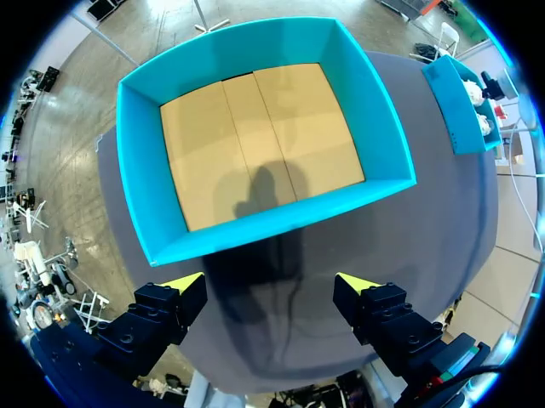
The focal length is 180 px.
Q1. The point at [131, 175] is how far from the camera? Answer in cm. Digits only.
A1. 18.6

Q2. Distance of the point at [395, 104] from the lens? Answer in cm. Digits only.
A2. 30.7

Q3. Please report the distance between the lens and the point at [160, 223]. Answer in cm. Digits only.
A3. 23.3

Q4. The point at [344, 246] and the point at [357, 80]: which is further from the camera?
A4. point at [344, 246]

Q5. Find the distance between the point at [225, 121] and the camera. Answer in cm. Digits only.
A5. 29.9

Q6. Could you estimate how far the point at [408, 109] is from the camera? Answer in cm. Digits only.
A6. 30.8

